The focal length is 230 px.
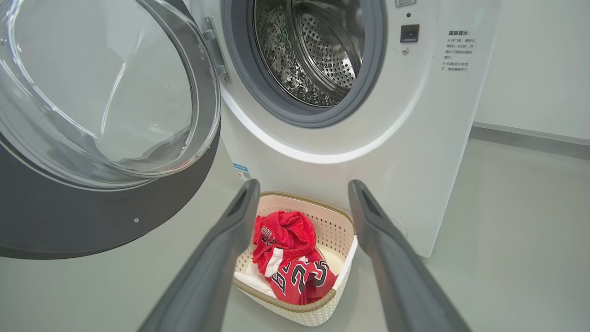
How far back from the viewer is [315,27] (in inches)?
25.35

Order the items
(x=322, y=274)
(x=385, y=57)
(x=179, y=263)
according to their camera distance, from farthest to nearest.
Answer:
(x=179, y=263) > (x=322, y=274) > (x=385, y=57)

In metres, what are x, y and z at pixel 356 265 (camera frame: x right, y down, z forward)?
(0.138, 0.218, 0.492)

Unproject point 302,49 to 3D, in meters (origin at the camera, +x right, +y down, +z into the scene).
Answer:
(0.029, -0.352, 0.687)

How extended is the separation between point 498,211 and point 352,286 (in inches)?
16.35

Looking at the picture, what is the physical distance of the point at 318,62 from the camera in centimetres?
70.2

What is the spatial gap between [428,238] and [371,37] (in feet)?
1.181

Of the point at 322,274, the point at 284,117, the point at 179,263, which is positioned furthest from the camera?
the point at 179,263

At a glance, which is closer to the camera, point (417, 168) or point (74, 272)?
point (417, 168)

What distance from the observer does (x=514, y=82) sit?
618 mm

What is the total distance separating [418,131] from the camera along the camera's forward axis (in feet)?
1.024

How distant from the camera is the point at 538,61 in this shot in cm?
56.1

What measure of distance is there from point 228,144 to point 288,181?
202mm

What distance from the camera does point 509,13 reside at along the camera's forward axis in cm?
54.4

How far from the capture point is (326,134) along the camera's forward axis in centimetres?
43.1

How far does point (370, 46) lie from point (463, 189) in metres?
0.536

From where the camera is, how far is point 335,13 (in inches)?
23.52

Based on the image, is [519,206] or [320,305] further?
[519,206]

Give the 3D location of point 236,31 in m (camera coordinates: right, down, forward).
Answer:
(-0.107, -0.254, 0.427)

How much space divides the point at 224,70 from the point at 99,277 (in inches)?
24.29

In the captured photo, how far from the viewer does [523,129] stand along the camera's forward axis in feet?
2.197

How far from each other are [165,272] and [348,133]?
1.792 ft

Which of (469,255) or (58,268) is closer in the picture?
(469,255)
